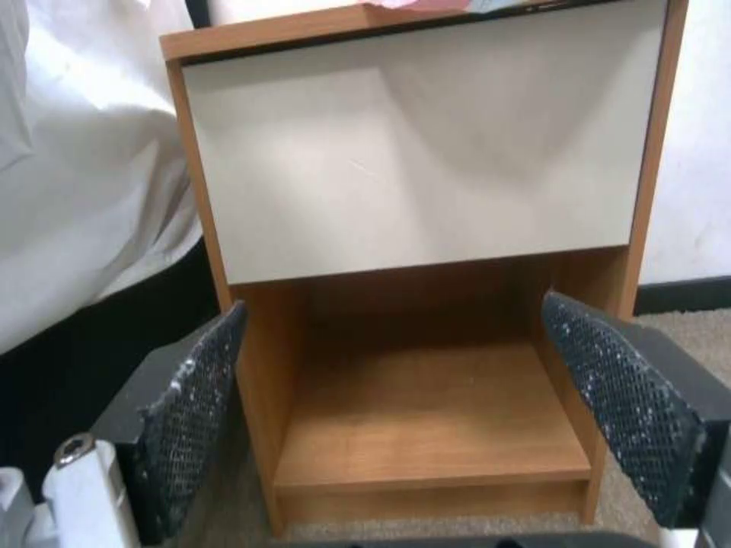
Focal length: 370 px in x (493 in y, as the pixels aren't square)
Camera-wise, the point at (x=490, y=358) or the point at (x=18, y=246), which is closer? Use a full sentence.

Of the point at (x=490, y=358) and the point at (x=18, y=246), the shallower in depth is the point at (x=18, y=246).

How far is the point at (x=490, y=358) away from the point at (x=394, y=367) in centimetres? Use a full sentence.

The segment joining the point at (x=490, y=358) and the point at (x=394, y=367) has a length of 15.3 cm.

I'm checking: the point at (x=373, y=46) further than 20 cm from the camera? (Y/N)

Y

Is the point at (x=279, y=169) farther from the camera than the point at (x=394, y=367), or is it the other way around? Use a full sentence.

Of the point at (x=279, y=169) and the point at (x=394, y=367), the more remote from the camera is the point at (x=394, y=367).

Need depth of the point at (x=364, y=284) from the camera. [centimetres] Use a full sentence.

The range from the camera to the point at (x=364, y=284) is 69.7 cm.

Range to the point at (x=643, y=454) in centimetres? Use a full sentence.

The point at (x=643, y=454) has a depth from the camera of 8.7 cm.

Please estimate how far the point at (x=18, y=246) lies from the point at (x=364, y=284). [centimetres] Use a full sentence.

In the real scene, the point at (x=18, y=246) and the point at (x=364, y=284) are separated by 51.4 cm, point to point.

